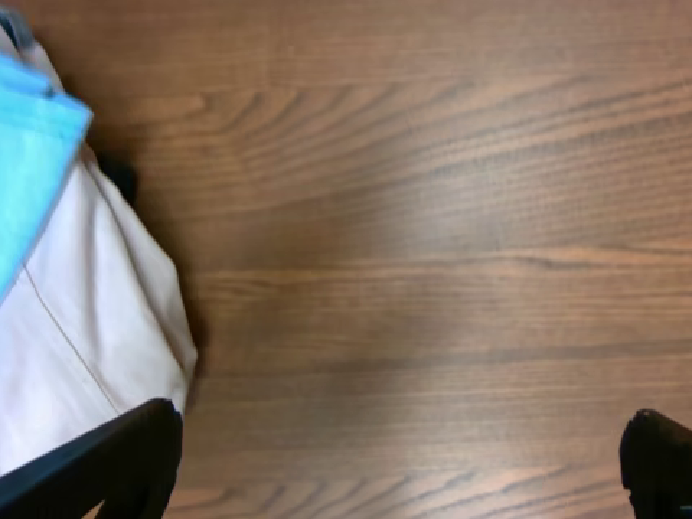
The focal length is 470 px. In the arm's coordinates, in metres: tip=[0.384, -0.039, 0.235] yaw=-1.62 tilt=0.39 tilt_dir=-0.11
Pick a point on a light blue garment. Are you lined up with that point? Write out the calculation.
Light blue garment: pixel (15, 124)
Spot straight below the gripper: (394, 285)
Gap right in the image ≈ -0.178 m
Gap up in the image ≈ 0.086 m
Image right, in the arm's axes = (cos(yaw), sin(yaw)) = (cos(-1.62), sin(-1.62)) = (-0.049, -0.999)
Image up, in the arm's axes = (-sin(yaw), cos(yaw)) = (0.999, -0.049)
Move = gap right × image right + gap up × image up = -0.178 × (-0.049, -0.999) + 0.086 × (0.999, -0.049) = (0.095, 0.174) m
New position = tip + move = (0.384, -0.039) + (0.095, 0.174) = (0.479, 0.135) m
Length of the move = √(0.095² + 0.174²) = 0.198 m
Lined up (within 0.02 m)? 0.198 ≥ 0.02, so no
